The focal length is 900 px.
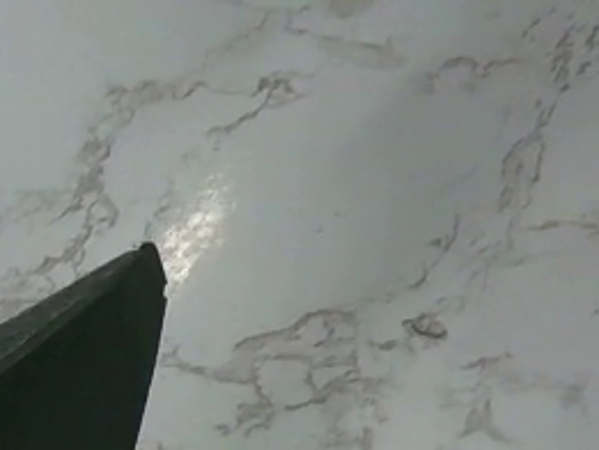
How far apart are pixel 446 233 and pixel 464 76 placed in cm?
4.3

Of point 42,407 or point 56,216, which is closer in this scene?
point 42,407

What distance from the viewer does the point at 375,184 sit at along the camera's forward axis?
9.41 inches

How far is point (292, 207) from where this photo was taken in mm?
242

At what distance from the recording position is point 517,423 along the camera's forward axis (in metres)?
0.27

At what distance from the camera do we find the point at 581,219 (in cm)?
24.2

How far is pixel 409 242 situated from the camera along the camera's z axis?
0.24 meters

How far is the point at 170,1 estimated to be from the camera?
223 millimetres

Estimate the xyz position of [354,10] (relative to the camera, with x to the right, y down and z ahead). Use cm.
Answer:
(1.4, -5.4, 22.3)

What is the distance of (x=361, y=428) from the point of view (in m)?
0.27

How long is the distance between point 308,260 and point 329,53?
57 millimetres

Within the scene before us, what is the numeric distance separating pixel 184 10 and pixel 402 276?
9.1cm

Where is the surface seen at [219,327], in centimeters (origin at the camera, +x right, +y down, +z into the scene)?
(-2.1, 2.7, 25.4)

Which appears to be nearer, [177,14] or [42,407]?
[42,407]

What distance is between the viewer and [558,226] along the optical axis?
0.796 feet

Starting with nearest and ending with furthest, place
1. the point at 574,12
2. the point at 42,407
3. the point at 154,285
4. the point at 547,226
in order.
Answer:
the point at 42,407 → the point at 154,285 → the point at 574,12 → the point at 547,226

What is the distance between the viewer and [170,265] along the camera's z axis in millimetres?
248

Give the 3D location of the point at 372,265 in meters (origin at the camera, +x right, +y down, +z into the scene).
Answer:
(0.020, 0.011, 0.247)

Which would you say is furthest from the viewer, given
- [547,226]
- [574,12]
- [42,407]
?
[547,226]

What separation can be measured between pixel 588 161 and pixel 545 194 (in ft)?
0.05

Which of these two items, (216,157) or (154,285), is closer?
(154,285)
